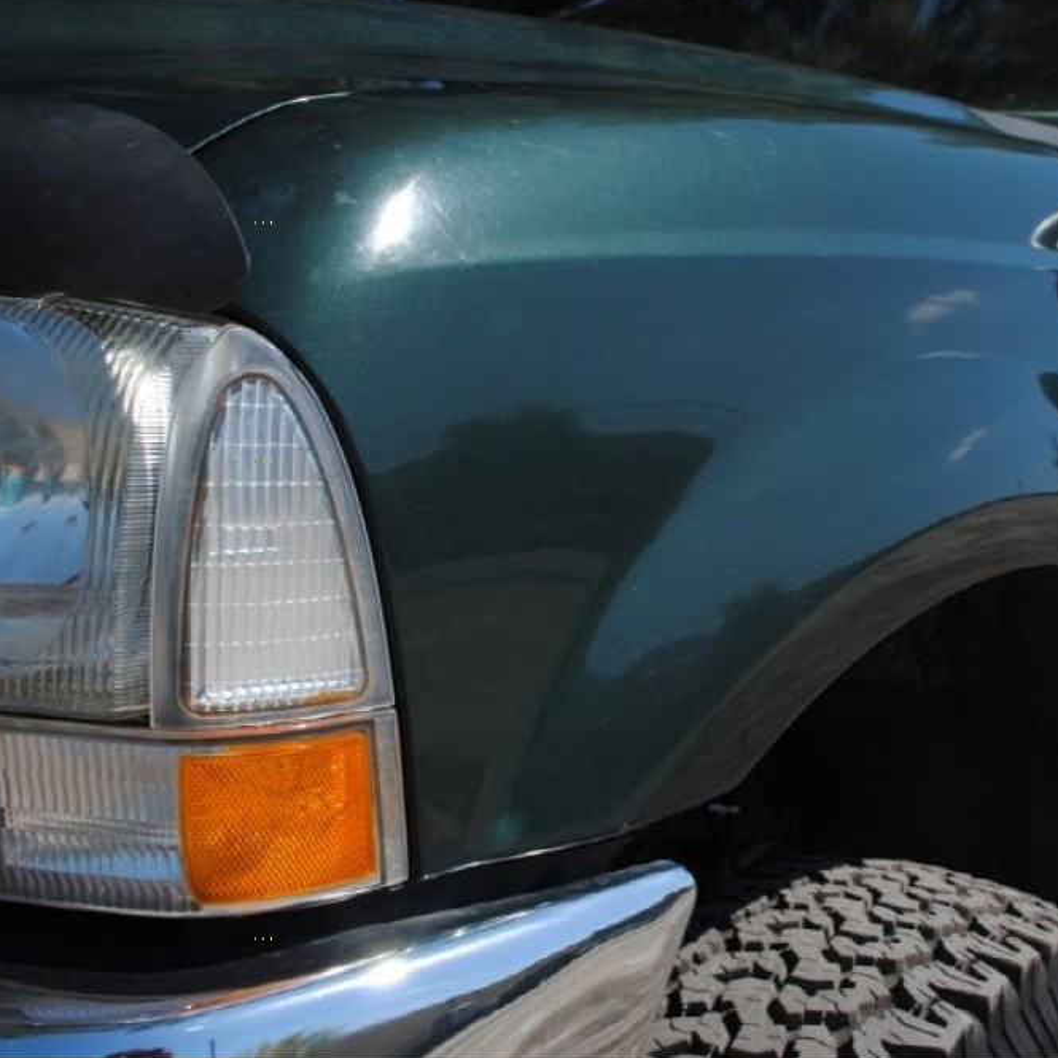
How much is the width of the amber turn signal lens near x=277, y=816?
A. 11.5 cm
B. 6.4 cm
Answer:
A
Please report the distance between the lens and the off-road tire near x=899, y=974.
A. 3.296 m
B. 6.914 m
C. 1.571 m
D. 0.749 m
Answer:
C
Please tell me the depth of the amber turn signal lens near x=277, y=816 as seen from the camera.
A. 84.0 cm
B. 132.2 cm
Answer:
B
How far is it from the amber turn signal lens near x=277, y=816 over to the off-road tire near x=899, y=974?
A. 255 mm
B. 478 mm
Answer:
B
